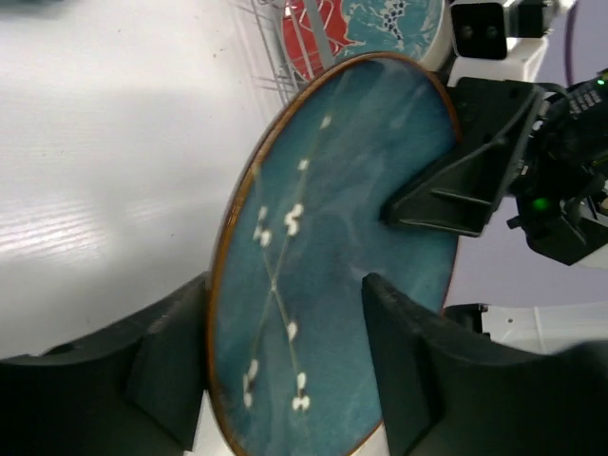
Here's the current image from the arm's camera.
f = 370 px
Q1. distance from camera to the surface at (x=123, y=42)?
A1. 32.1 cm

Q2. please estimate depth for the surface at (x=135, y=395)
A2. 7.1 cm

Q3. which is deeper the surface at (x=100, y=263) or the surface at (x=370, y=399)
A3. The surface at (x=100, y=263)

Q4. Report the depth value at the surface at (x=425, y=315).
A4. 9.4 cm

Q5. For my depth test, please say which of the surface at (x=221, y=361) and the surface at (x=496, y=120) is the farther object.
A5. The surface at (x=496, y=120)

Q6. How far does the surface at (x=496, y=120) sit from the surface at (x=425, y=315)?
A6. 18.5 cm

